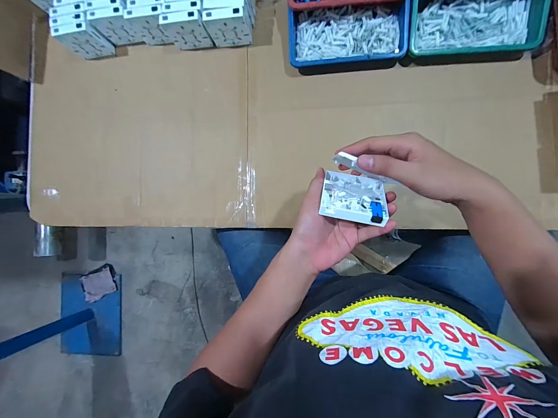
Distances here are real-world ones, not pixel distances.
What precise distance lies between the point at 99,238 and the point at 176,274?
1.780 ft

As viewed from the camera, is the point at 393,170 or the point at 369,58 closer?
the point at 393,170

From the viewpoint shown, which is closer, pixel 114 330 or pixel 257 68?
pixel 257 68

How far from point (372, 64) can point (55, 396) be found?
213.3 cm

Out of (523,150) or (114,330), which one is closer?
(523,150)

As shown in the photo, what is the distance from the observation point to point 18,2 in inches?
25.37

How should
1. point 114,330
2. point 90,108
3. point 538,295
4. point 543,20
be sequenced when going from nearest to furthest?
point 538,295 < point 543,20 < point 90,108 < point 114,330

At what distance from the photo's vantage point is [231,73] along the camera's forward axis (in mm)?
586

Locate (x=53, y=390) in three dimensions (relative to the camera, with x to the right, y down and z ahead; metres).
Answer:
(-1.264, 1.016, 1.406)

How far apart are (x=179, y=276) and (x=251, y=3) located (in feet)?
4.110

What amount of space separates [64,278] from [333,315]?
71.18 inches

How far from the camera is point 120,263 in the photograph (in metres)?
1.408

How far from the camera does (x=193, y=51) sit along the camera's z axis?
1.966 feet

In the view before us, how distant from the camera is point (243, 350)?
1.083 ft

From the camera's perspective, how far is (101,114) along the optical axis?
642 mm

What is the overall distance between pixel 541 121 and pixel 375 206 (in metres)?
0.456

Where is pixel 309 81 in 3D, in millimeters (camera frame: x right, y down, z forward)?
(70, -296, 585)

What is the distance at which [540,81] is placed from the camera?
1.631 feet

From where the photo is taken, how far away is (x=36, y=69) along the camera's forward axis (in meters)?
0.665

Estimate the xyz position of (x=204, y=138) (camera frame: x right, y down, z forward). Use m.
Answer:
(-0.180, -0.173, 0.611)

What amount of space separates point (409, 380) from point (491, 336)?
14.4 cm

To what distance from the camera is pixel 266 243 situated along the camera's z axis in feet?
1.886

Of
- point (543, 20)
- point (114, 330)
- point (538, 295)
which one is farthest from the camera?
point (114, 330)
